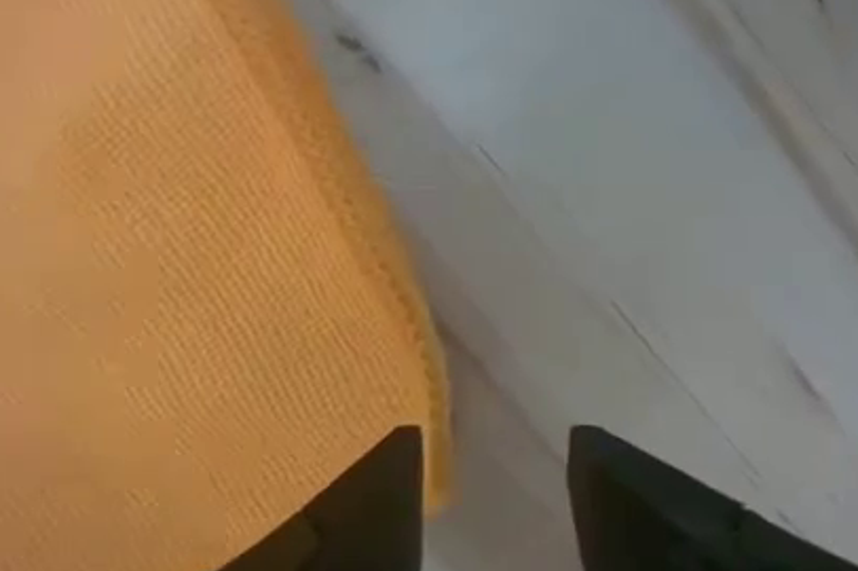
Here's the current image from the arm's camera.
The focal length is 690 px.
Depth-wise, along the approach, the orange towel at pixel (94, 337) lies in front of the fingers by 33 millimeters.
To face the orange towel at pixel (94, 337) head-on, the hand should translate 79 millimeters left and 6 millimeters up.
